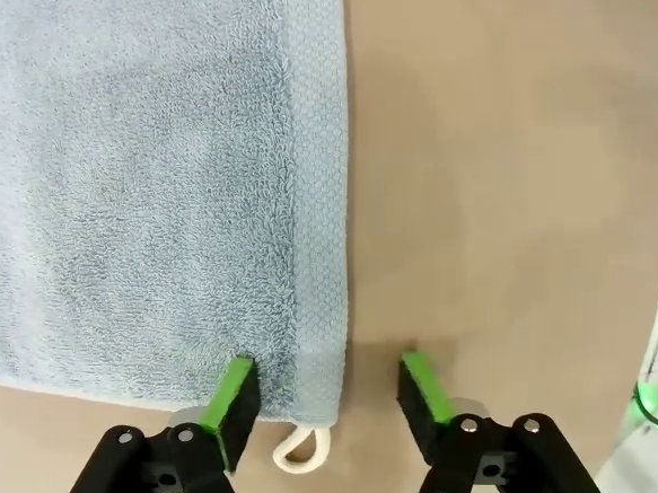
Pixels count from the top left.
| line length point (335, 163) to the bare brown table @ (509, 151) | 2 in. |
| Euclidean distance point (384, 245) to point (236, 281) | 2 in. |
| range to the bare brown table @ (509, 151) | 5 in. |
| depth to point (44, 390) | 6 in. |
